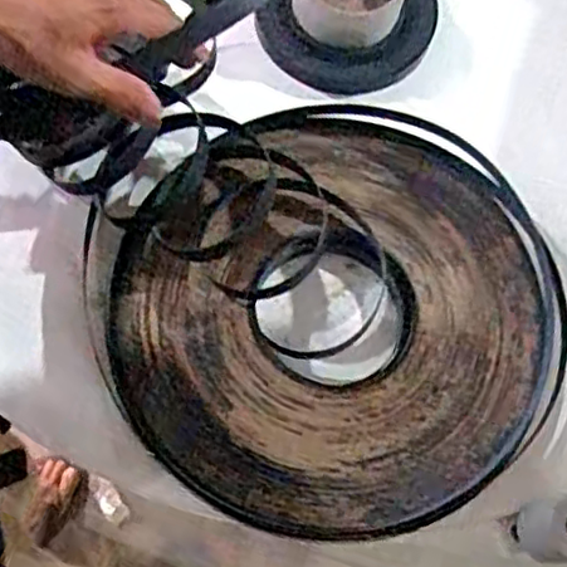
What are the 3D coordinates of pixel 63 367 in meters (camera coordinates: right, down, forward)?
(-0.150, 0.057, 0.539)

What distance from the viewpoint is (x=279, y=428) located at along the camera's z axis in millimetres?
521

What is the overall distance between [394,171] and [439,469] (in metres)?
0.215

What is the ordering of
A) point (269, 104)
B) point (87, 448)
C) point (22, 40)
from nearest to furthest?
point (22, 40) → point (87, 448) → point (269, 104)

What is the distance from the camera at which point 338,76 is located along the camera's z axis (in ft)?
2.039

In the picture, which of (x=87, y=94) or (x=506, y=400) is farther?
(x=506, y=400)

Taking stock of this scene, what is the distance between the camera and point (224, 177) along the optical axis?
56.9cm

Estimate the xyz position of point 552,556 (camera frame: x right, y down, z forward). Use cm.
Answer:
(16.9, 17.2, 50.6)

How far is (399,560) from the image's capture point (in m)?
1.386

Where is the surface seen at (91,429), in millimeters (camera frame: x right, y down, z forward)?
(-127, 97, 523)

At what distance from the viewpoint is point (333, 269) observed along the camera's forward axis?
57.9 centimetres

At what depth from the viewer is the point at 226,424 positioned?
0.522m

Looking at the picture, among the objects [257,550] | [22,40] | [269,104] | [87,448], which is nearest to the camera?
[22,40]

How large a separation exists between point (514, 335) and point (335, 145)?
186 millimetres

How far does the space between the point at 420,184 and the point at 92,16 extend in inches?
10.15

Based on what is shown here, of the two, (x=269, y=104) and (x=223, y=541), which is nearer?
(x=269, y=104)

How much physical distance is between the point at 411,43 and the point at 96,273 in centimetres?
30.3

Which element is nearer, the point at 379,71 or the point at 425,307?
the point at 425,307

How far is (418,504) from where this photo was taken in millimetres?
514

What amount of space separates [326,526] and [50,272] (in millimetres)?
257

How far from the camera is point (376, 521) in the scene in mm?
506

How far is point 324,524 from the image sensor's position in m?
0.507

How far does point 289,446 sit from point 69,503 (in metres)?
0.995
